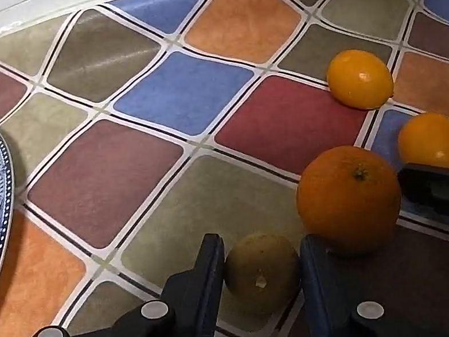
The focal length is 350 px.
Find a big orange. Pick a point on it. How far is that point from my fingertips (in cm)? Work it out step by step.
Where the fingertips would meet: at (260, 246), depth ≈ 13.1 cm
Big orange: at (346, 190), depth ≈ 12.0 cm
Forward = object depth − fingertip depth = 12.0 − 13.1 = -1.1 cm
Right of the fingertips ≈ 3.0 cm
Down from the fingertips ≈ -2.2 cm
Distance = √(forward² + right² + down²) = √((-1.1)² + 3.0² + (-2.2)²) = 3.9 cm
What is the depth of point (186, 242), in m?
0.142
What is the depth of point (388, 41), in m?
0.250
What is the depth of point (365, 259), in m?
0.135
